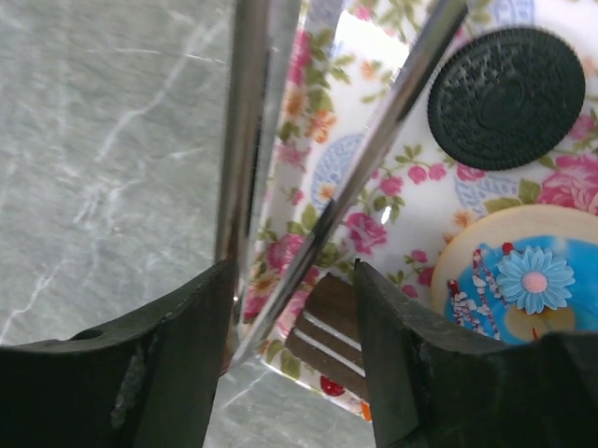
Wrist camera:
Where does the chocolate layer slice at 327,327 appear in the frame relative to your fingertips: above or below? Below
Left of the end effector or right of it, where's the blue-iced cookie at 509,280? Right
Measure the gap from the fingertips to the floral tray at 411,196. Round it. 6 centimetres
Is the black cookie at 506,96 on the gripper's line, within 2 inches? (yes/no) No
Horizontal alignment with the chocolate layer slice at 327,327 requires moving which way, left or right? Right
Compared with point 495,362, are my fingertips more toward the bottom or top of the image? Top
